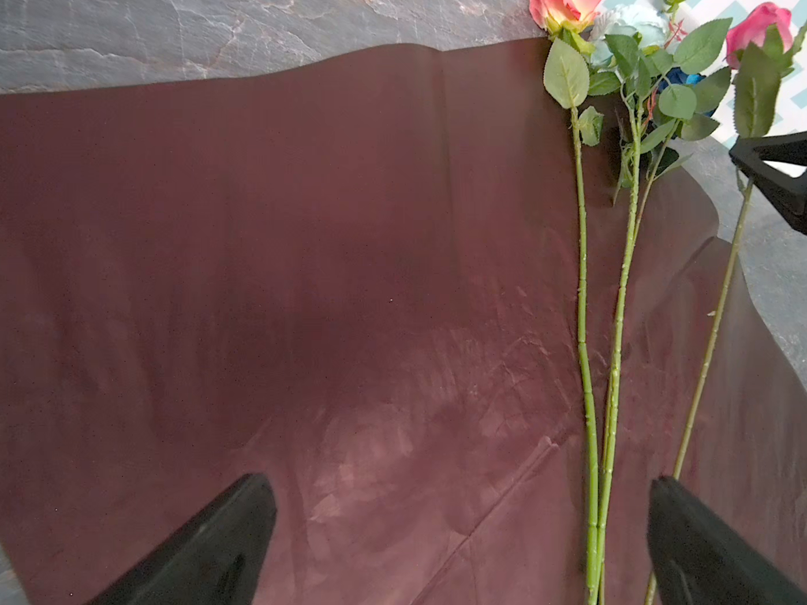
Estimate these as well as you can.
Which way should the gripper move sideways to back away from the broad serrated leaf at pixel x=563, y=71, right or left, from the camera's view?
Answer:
left
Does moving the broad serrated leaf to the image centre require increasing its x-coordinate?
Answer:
no
